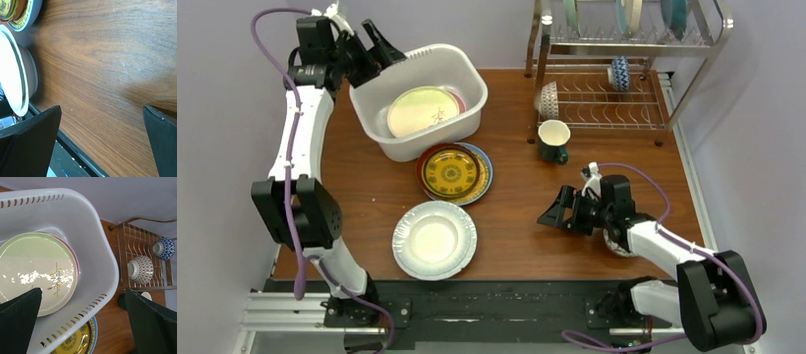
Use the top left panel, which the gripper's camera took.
how far to the white plate near column 9, row 70 from the fingertips
A rough figure will do. Use a full sentence.
Right now, the white plate near column 9, row 70 is 285 mm from the gripper tips.
